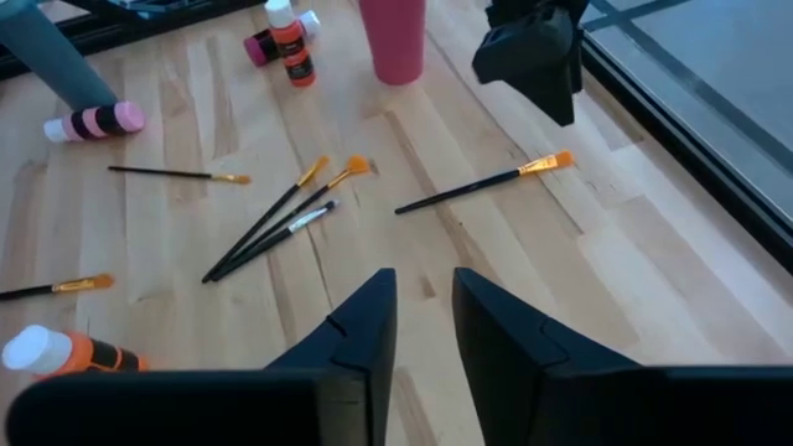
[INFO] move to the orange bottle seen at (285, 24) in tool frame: left 12.8 cm, up 10.1 cm and forward 37.9 cm
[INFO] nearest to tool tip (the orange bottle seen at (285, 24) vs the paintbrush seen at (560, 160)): paintbrush
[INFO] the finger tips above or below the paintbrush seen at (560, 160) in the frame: below
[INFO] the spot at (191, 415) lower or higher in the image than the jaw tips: lower
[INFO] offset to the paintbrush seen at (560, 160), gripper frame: right 15.4 cm, down 3.0 cm and forward 30.1 cm
